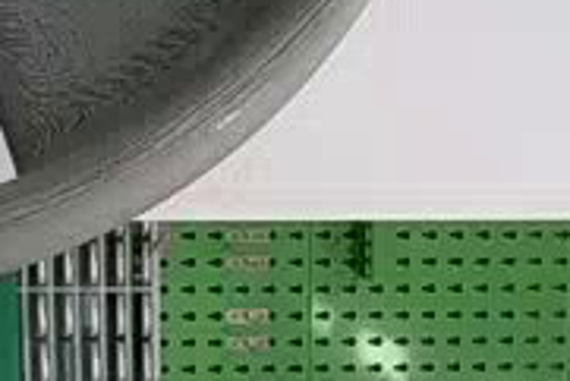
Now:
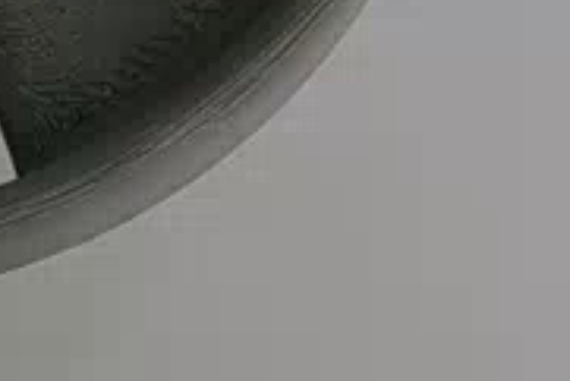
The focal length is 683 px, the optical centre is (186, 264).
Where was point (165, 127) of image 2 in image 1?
moved
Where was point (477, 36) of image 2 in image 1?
out of view
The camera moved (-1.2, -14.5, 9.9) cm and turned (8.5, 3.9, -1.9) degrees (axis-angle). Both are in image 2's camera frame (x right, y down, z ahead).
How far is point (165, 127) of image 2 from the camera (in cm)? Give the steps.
Same point in image 1: it moved, so can't triangulate
Estimated depth ≈ 11.7 cm
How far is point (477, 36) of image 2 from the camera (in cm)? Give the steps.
Same point in image 1: out of view, so can't triangulate
Estimated depth ≈ 31.1 cm
